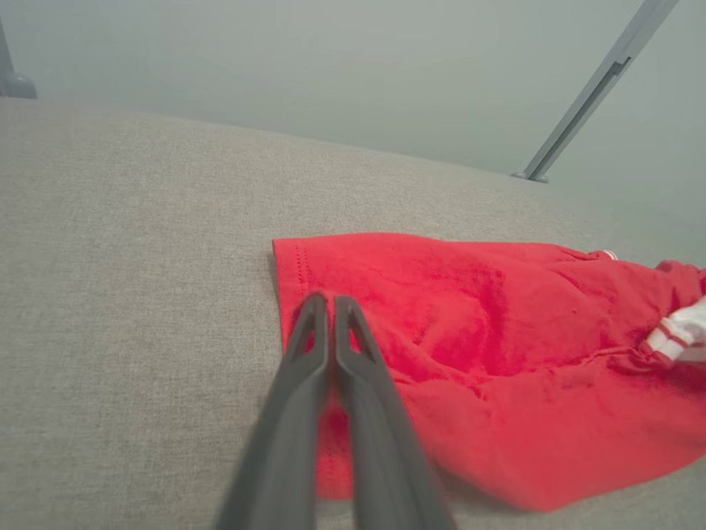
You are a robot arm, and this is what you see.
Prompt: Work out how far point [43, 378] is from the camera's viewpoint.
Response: Approx. 14.0 cm

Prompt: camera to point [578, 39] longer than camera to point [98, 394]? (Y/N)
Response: Y

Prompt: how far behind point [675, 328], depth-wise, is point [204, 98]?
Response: Approx. 34.9 cm

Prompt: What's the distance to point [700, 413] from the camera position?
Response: Approx. 21.9 cm

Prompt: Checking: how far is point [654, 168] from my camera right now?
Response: Approx. 86.2 cm

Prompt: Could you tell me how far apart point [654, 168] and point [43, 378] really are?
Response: Approx. 113.9 cm

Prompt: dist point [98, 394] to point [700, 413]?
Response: Approx. 32.3 cm

